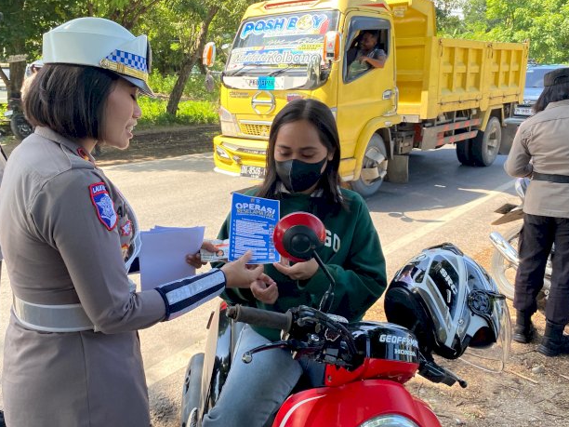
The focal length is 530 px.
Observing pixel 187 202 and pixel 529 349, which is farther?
pixel 187 202

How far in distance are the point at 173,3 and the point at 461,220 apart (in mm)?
9154

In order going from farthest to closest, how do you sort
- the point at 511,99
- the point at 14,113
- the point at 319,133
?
1. the point at 511,99
2. the point at 14,113
3. the point at 319,133

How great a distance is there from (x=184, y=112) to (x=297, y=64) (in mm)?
9906

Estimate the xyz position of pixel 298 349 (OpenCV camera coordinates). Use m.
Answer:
(0.03, 0.32, 1.24)

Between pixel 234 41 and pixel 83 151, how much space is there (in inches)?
264

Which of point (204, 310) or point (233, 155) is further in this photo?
point (233, 155)

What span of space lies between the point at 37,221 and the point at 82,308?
0.83 feet

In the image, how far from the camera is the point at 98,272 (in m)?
1.24

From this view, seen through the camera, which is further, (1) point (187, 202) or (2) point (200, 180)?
(2) point (200, 180)

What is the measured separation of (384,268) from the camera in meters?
1.98

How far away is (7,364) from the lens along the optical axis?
143 cm

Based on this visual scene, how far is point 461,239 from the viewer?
5867 millimetres

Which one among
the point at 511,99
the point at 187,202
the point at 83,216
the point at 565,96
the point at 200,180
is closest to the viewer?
the point at 83,216

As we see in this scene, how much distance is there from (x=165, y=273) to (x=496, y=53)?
33.3ft

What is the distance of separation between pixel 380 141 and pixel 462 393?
204 inches

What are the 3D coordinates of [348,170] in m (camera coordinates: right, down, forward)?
(0.84, -0.56, 7.07)

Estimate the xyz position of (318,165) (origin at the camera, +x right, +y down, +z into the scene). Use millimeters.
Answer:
(126, -180, 2007)

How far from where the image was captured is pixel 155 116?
587 inches

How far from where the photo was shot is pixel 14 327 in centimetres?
142

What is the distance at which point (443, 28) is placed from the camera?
22264 millimetres

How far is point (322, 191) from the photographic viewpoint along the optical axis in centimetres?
207

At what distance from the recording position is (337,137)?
2.05 metres
